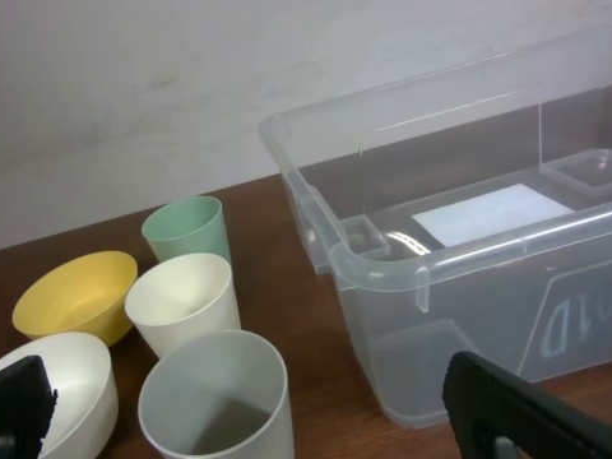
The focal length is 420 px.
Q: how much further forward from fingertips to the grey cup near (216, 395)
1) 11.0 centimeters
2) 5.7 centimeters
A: 1
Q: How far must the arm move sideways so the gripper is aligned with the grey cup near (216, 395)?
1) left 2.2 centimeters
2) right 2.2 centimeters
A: 1
